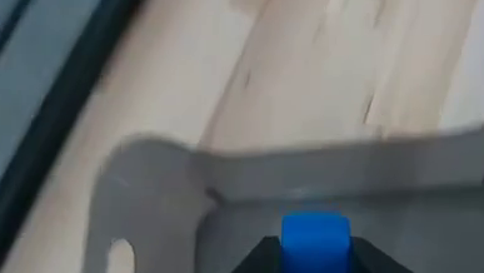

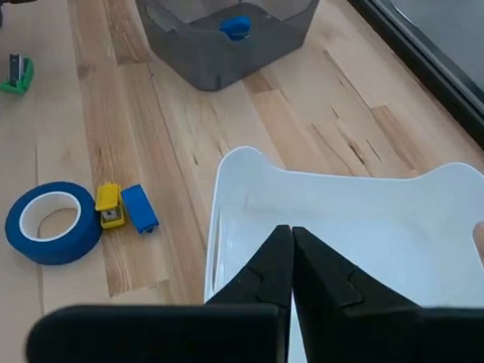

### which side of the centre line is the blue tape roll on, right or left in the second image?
left

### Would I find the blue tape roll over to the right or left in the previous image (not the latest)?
right

